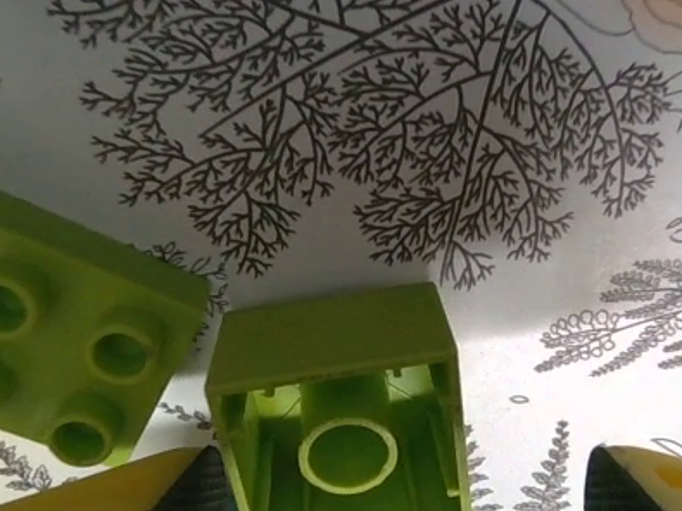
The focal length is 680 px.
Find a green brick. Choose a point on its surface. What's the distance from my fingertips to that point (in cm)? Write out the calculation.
Where the fingertips would meet: at (409, 478), depth ~ 9.4 cm
Green brick: at (330, 391), depth ~ 9.2 cm
Ahead = object depth - fingertip depth = 9.2 - 9.4 = -0.2 cm
Right of the fingertips ~ -1.1 cm
Down from the fingertips ~ -1.3 cm
Total distance = sqrt(ahead**2 + right**2 + down**2) = sqrt((-0.2)**2 + (-1.1)**2 + (-1.3)**2) = 1.7 cm
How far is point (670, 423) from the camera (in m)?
0.123
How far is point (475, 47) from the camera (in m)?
0.092
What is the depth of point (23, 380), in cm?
9.3
